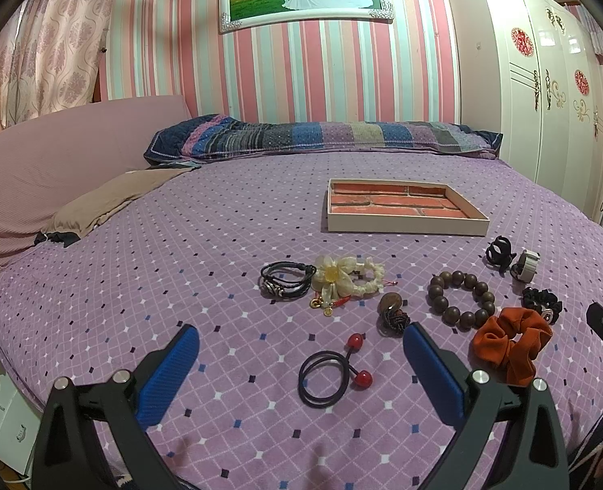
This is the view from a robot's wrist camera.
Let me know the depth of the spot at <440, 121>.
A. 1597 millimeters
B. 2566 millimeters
A
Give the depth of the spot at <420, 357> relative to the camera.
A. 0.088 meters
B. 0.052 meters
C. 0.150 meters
A
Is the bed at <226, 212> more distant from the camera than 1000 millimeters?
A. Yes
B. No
B
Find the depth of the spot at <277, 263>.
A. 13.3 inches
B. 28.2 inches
A
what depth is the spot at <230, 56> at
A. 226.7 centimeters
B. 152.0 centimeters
B
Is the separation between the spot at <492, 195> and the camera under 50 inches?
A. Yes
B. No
A
